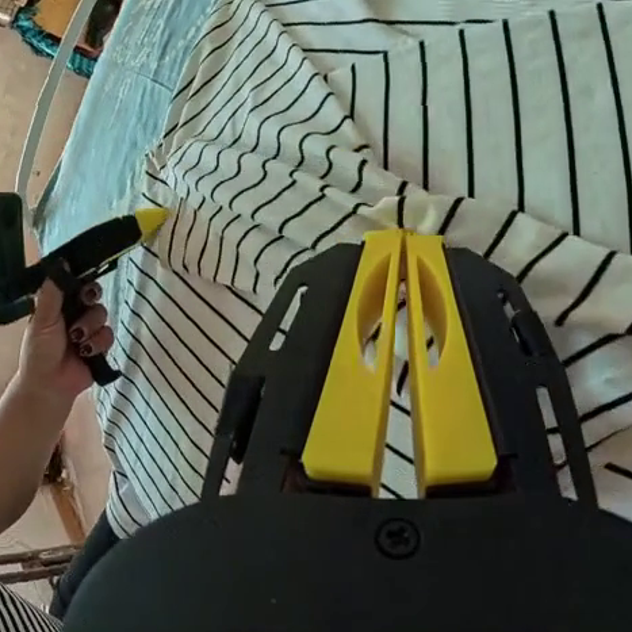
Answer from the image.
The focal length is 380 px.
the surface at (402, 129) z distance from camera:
253 millimeters
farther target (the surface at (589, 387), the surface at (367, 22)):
the surface at (367, 22)
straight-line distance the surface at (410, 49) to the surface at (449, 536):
314 millimeters
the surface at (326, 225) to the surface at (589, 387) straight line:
219 millimeters
